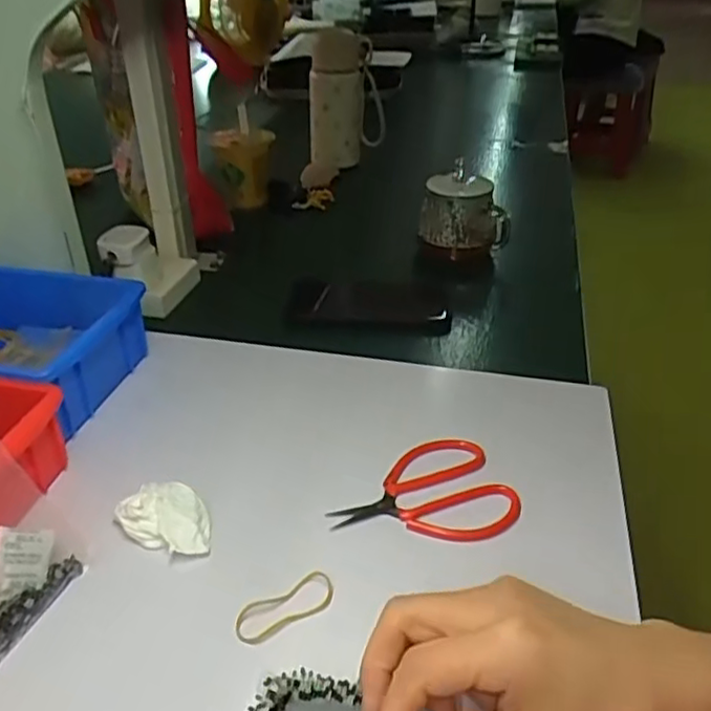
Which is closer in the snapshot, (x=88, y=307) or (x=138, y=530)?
(x=138, y=530)

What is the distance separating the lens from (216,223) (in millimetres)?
792

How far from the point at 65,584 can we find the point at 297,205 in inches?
25.73

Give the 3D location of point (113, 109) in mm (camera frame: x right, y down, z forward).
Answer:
(-294, -299, 816)

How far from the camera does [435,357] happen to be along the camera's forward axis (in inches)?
24.61

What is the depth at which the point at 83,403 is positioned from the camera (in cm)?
48.2

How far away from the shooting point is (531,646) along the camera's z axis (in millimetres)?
263

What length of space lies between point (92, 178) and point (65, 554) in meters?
0.77

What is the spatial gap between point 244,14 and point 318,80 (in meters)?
0.81

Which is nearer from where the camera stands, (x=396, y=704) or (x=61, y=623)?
(x=396, y=704)

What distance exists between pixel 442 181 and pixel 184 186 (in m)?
0.29

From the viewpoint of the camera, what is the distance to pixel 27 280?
56.3cm

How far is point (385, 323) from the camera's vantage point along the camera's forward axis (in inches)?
26.04

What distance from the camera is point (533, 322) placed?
84.9 centimetres

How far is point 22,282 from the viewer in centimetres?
56.6

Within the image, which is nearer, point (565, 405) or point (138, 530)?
point (138, 530)

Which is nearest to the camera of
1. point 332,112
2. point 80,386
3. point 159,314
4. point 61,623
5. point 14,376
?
point 61,623

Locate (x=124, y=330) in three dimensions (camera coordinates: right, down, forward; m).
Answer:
(-0.179, -0.019, 0.521)

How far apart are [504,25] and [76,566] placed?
7.252 feet

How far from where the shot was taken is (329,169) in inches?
41.05

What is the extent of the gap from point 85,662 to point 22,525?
0.08 m

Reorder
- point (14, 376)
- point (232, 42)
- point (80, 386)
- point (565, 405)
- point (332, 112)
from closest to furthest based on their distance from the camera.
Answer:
point (14, 376) < point (80, 386) < point (565, 405) < point (332, 112) < point (232, 42)

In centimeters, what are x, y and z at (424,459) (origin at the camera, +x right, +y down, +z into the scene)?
(4.6, 7.0, 45.3)
